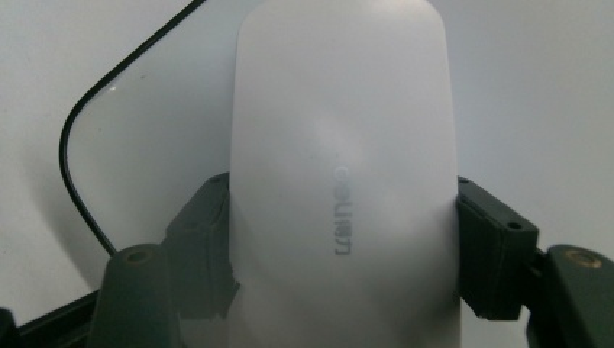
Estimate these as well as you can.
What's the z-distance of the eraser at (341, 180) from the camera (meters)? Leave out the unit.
0.075

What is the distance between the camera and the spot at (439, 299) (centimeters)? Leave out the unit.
7.2

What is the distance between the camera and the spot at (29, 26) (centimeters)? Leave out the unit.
18.2

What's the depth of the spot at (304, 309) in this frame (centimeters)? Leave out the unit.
7.3

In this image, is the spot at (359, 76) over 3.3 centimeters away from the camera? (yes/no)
yes

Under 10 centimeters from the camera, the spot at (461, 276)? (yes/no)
yes

